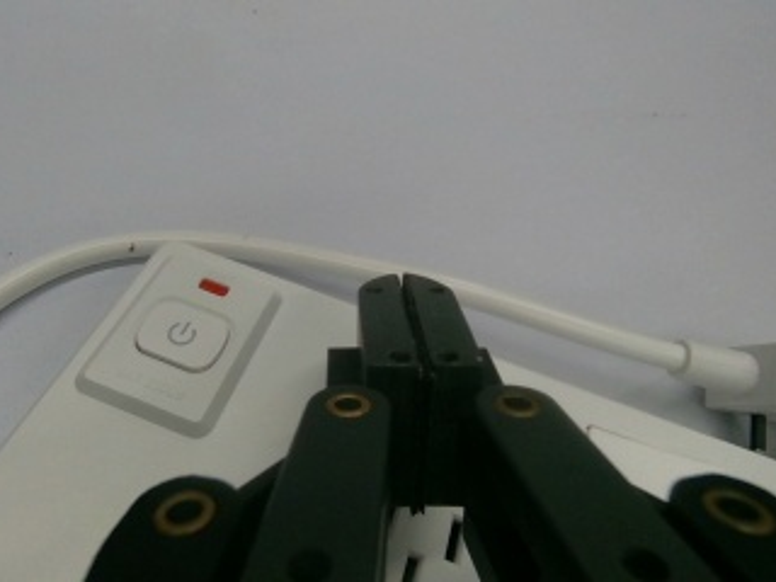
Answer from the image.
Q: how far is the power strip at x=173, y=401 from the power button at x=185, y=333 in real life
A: 15 mm
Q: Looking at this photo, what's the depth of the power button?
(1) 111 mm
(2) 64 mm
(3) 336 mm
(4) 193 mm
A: (1) 111 mm
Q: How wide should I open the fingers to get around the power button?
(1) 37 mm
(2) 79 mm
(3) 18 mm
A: (3) 18 mm
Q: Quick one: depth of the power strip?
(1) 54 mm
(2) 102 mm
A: (2) 102 mm
